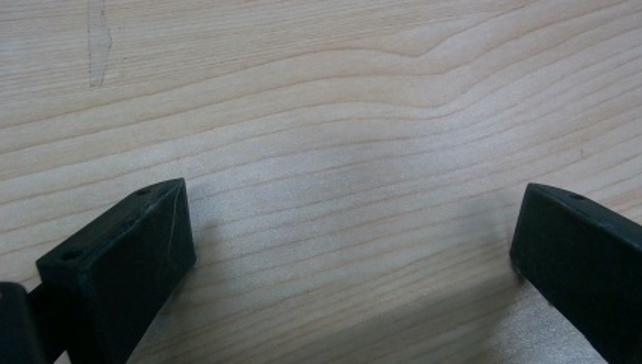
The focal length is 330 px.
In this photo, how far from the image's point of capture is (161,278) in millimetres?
72

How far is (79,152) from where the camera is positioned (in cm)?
11.3

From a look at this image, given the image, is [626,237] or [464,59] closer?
[626,237]

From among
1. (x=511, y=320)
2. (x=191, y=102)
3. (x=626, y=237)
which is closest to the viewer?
(x=626, y=237)

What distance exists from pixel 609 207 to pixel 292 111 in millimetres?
108

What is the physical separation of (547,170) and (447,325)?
6.3 cm

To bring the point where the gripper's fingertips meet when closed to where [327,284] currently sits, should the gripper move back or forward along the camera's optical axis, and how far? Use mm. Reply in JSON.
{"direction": "back", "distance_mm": 19}

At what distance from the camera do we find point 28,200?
0.105 meters

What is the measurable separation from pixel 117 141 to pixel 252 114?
4.8 cm

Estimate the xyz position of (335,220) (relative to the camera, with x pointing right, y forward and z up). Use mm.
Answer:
(4, 102, -12)

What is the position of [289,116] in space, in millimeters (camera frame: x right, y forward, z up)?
(-11, 118, 24)

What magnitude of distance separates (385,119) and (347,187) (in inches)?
1.18

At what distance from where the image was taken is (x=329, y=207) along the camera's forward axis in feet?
0.342

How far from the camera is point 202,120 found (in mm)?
118

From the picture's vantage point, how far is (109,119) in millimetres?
118

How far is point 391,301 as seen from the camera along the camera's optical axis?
93 millimetres

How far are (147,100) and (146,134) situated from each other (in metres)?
0.015

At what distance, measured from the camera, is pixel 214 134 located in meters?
0.115

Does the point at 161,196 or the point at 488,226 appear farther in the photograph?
the point at 488,226

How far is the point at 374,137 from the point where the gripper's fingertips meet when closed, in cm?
2.5

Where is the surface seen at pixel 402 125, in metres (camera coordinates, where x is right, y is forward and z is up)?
(0.029, 0.116, 0.020)

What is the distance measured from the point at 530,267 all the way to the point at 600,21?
123 mm

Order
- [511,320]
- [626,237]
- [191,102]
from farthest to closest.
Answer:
1. [191,102]
2. [511,320]
3. [626,237]

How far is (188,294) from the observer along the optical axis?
9.4cm

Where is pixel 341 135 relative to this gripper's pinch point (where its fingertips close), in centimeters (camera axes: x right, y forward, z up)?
(-0.3, 0.1, 2.4)

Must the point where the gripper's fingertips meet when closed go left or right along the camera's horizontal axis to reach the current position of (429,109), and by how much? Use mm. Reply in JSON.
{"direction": "right", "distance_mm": 30}

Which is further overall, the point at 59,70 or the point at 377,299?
the point at 59,70
